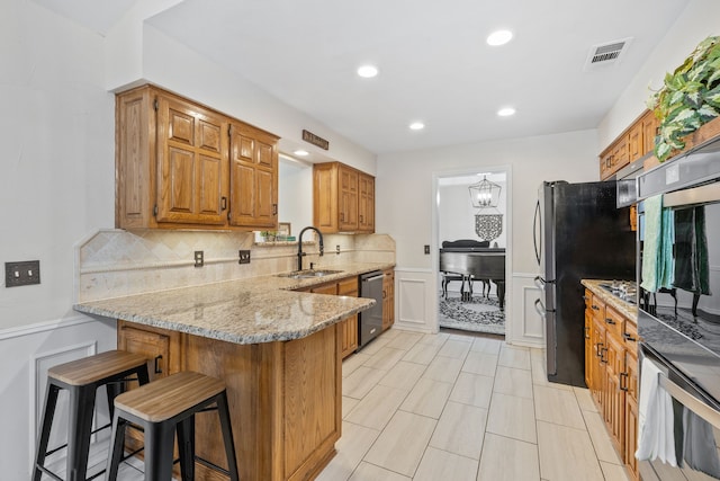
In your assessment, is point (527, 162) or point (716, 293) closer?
point (716, 293)

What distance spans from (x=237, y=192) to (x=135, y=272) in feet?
2.82

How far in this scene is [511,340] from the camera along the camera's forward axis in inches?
157

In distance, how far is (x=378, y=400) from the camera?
2619 millimetres

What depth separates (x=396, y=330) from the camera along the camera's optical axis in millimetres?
4562

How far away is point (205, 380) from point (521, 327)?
12.0ft

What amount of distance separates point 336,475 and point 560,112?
11.6ft

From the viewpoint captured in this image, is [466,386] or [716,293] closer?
[716,293]

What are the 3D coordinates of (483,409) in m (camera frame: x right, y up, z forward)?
(0.94, -1.29, 2.49)

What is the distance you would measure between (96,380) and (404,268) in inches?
144

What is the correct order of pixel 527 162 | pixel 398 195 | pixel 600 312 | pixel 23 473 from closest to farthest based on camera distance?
1. pixel 23 473
2. pixel 600 312
3. pixel 527 162
4. pixel 398 195

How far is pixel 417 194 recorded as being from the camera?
4.57 m

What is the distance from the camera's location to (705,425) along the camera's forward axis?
93 cm

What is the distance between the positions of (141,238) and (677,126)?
2845mm

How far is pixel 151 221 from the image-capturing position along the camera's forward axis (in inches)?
76.3

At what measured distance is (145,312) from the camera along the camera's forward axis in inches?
65.1

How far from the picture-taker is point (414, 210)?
15.1 ft

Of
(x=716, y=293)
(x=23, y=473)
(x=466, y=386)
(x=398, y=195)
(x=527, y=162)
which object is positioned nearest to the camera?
(x=716, y=293)

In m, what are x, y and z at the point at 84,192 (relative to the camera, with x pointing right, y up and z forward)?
(-1.61, 0.28, 1.91)

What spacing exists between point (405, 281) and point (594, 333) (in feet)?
8.06

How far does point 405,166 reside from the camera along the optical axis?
15.3 feet

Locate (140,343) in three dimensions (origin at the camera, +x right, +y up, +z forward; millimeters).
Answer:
(-1256, -585, 1859)

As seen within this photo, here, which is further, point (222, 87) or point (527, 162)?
point (527, 162)
